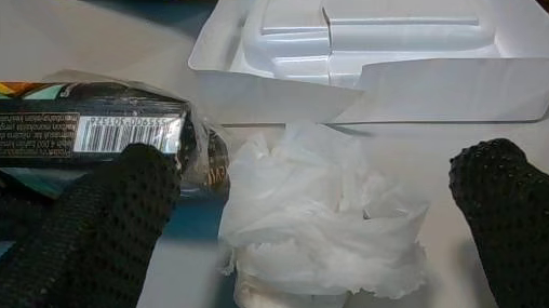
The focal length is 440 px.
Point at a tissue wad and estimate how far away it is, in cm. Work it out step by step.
Pixel: (318, 244)
Opposite edges: (223, 254), (407, 187)
Apparent size = sqrt((407 - 223)**2 + (254 - 187)**2) = 196 px
Physical size ~ 5.2 cm
Distance = focal length * physical size / apparent size = 440 * 5.2 / 196 = 11.7 cm
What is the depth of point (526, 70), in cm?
14.9
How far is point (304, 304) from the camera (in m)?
0.114
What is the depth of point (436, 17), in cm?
17.4
